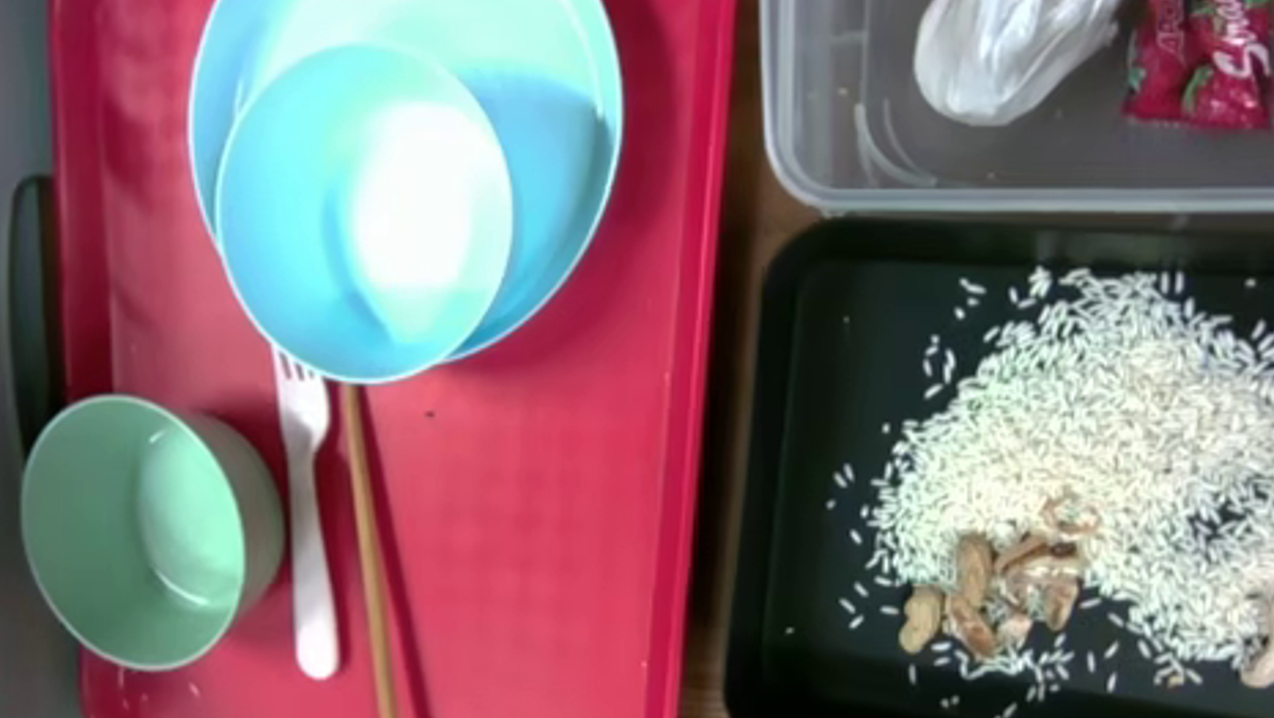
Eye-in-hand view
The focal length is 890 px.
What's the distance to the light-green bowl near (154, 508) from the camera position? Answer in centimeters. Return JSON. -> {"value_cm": 42.1}
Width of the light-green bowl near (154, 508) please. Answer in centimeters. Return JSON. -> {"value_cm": 11.6}
